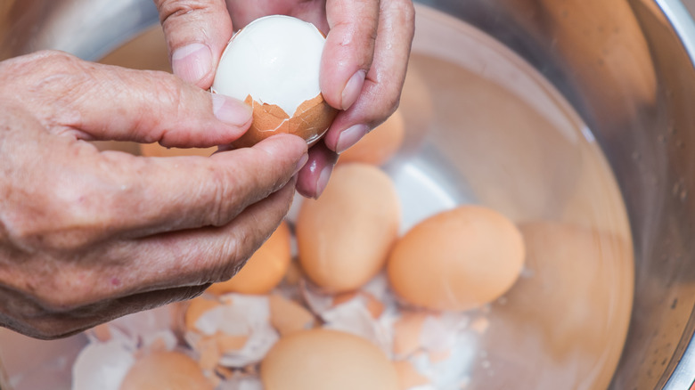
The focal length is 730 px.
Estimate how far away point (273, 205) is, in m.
0.212
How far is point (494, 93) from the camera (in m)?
0.351
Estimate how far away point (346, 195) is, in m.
0.311
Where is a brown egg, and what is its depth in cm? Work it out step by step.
Pixel: (457, 259)
Endpoints: (389, 279), (521, 241)
Size in pixels = √((521 - 389)² + (279 - 241)²) = 137 px
Real size ≈ 5.6 cm
Distance from the camera = focal length × real size / size in pixels = 730 × 5.6 / 137 = 29.8 cm
